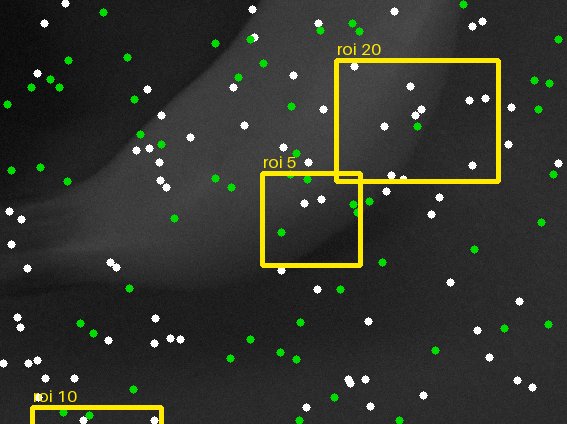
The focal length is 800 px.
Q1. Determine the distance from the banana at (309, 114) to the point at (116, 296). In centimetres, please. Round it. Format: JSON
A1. {"answer_cm": 6}

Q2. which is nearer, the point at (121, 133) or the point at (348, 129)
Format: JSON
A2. {"answer": "point at (348, 129)"}

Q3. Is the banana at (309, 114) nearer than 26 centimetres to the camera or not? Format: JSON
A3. {"answer": true}

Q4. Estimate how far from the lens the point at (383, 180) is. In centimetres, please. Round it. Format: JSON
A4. {"answer_cm": 14}

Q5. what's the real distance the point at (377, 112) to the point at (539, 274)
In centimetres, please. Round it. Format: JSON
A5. {"answer_cm": 6}

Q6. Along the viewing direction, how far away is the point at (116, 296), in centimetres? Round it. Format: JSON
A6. {"answer_cm": 16}

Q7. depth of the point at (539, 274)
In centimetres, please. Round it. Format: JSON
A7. {"answer_cm": 16}

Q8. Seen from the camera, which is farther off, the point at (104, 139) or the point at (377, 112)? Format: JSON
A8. {"answer": "point at (104, 139)"}

